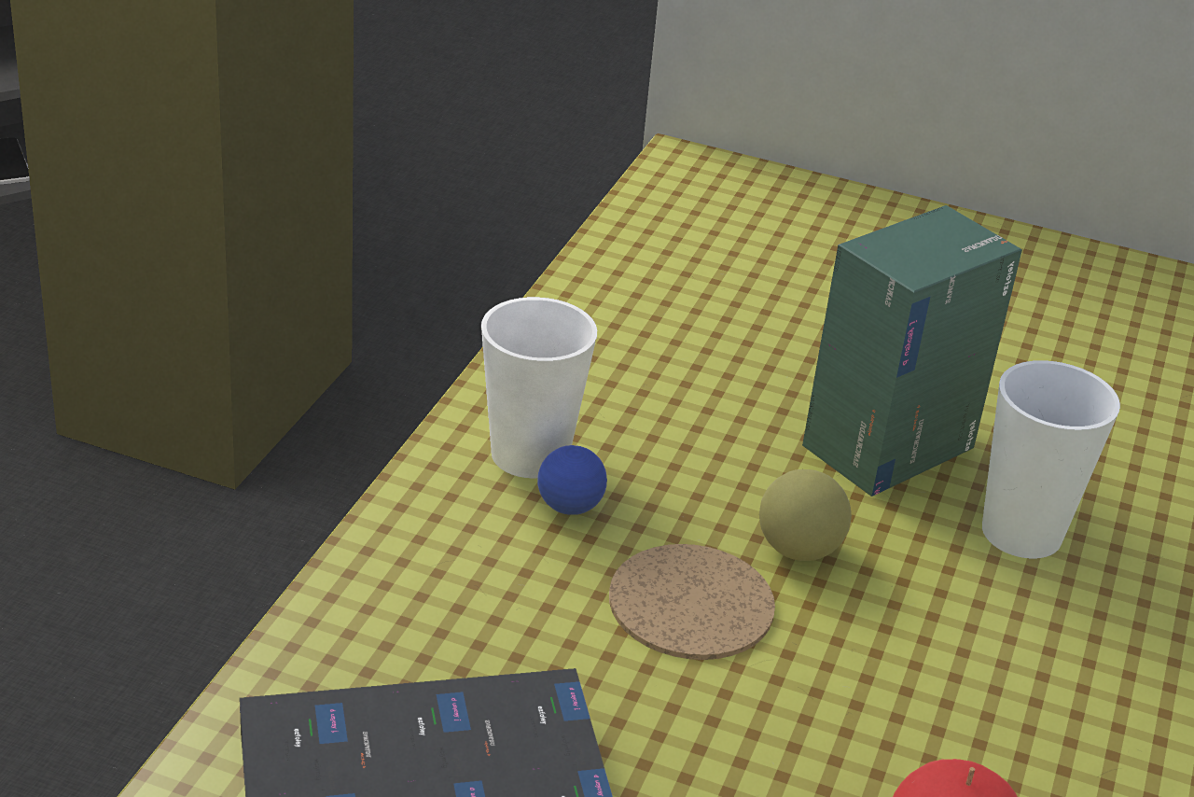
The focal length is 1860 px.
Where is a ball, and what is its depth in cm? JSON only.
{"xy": [572, 480], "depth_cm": 112.4}
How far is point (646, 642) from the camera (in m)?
1.058
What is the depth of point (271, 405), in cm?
245.8
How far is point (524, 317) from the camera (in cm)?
117.5
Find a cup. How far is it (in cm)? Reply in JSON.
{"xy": [534, 385], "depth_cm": 112.8}
